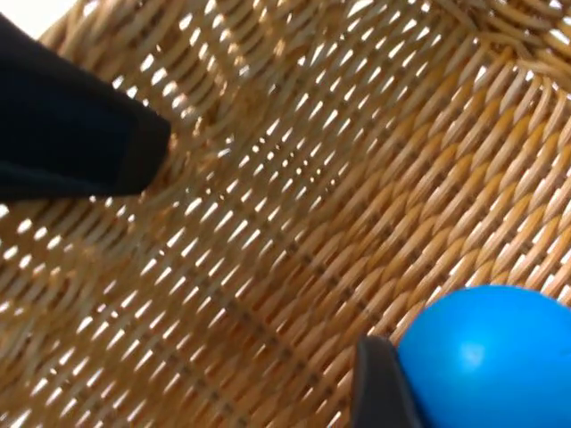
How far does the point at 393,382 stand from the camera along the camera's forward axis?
0.095 metres

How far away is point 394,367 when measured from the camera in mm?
101

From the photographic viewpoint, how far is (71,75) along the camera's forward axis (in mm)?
131

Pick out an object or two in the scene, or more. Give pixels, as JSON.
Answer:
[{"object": "blue ball", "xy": [491, 357]}]

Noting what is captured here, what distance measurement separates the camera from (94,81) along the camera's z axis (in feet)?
0.457

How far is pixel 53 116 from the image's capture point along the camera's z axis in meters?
0.131

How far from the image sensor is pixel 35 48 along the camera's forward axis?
0.410ft
